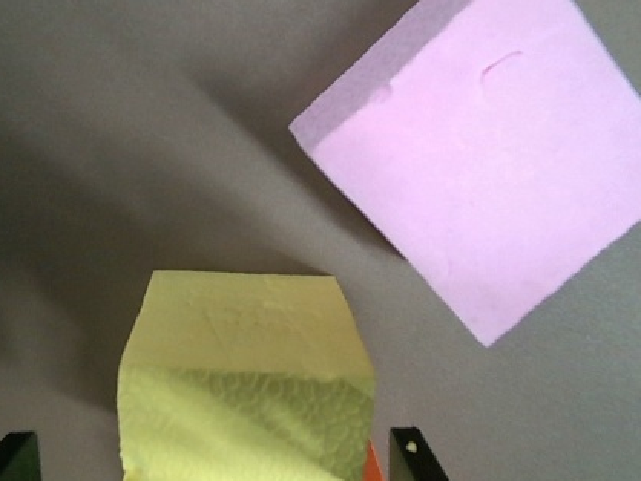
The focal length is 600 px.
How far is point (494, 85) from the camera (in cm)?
12.2
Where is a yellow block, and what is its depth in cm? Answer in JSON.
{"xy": [246, 373], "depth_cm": 13.6}
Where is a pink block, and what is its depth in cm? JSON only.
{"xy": [488, 134], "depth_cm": 12.4}
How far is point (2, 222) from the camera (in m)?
0.186
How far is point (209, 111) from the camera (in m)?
0.179
